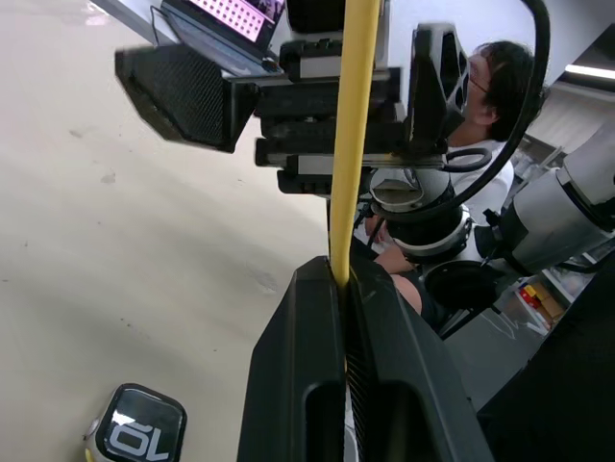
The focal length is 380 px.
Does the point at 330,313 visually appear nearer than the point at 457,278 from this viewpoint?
Yes

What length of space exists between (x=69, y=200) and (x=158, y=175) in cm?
8.8

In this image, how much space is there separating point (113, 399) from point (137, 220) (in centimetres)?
13.4

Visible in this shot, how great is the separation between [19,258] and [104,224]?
0.056 metres

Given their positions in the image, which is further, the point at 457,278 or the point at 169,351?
the point at 457,278

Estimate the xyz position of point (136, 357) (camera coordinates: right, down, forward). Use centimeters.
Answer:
(-8.1, 6.3, 18.3)

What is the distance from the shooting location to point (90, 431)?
0.145 metres

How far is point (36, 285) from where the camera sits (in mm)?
179

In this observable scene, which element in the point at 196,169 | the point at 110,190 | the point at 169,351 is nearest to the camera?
the point at 169,351

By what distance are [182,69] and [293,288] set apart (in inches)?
3.63

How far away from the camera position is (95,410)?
157mm

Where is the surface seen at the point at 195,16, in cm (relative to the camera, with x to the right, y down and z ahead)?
(-33.9, -67.9, 119.0)

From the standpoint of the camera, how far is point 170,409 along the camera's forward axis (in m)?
0.160

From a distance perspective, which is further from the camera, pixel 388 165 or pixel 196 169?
pixel 196 169

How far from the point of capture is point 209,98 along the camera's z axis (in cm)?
13.7

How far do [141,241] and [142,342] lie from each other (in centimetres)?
7.7

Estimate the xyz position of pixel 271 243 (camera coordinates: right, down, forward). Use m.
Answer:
(-0.028, 0.012, 0.344)

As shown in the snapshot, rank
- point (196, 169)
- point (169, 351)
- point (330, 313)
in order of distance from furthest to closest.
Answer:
point (196, 169) > point (169, 351) > point (330, 313)

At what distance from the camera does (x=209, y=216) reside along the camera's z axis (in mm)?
315

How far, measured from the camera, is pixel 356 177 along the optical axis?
0.226 ft

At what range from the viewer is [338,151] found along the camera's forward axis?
6.8 centimetres

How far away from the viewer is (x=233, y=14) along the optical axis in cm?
130.3

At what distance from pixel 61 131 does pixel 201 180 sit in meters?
0.116
